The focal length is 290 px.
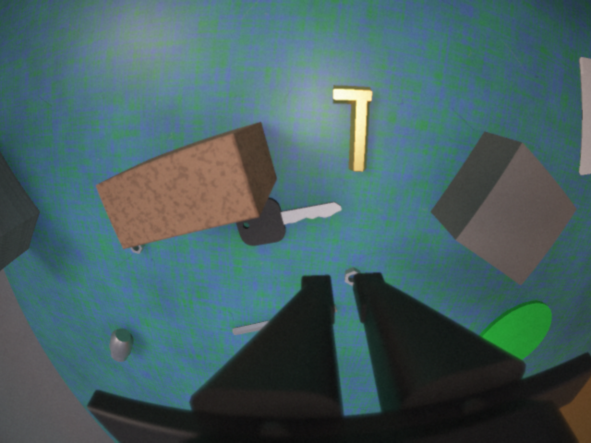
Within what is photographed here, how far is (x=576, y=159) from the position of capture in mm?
132

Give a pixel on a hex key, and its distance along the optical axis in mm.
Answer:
(356, 122), 133 mm

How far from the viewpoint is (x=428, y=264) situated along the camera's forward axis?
172 mm

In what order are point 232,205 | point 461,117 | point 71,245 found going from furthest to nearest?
point 71,245 → point 461,117 → point 232,205

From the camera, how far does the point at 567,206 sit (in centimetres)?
11.1

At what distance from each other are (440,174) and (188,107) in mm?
144

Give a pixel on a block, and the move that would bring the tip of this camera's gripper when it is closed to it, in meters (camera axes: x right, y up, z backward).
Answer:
[504,206], offset (0.085, 0.029, -0.016)

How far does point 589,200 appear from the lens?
0.142m

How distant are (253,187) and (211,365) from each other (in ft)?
0.627

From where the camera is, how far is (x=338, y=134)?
0.144 m

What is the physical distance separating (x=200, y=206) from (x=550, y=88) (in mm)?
209

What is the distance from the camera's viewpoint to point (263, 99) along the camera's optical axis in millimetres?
139

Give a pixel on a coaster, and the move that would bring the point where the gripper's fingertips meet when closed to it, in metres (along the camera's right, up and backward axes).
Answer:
[520, 328], offset (0.180, -0.074, -0.090)

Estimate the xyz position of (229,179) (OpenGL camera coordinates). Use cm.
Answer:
(-2.4, 1.5, -10.1)

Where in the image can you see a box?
(191, 187)

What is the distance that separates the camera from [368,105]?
13.2 cm

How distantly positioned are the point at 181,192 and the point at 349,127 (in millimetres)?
88

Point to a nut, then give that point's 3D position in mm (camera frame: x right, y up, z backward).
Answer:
(349, 273), at (32, -32, -172)

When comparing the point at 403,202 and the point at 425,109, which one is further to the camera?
the point at 403,202

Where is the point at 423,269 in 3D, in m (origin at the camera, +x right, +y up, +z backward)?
(0.082, -0.031, -0.174)

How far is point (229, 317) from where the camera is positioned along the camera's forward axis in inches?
7.89

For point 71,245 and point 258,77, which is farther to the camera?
point 71,245
